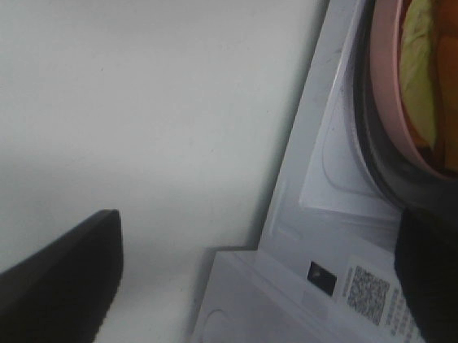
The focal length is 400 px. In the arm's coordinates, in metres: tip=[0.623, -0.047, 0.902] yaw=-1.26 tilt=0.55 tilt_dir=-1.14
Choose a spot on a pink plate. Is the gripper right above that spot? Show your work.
Pink plate: pixel (389, 0)
Going straight down, the gripper lands at: (120, 117)
Offset right in the image ≈ 0.143 m
Offset up in the image ≈ 0.070 m
Image right, in the arm's axes = (cos(yaw), sin(yaw)) = (cos(-1.26), sin(-1.26)) = (0.306, -0.952)
Image up, in the arm's axes = (-sin(yaw), cos(yaw)) = (0.952, 0.306)
Move = offset right * image right + offset up * image up = 0.143 * (0.306, -0.952) + 0.070 * (0.952, 0.306) = (0.110, -0.115) m
Target = tip + move = (0.623, -0.047) + (0.110, -0.115) = (0.733, -0.162) m
Length of the move = sqrt(0.110^2 + (-0.115)^2) = 0.159 m
Lined up (within 0.02 m)? 0.159 >= 0.02, so no
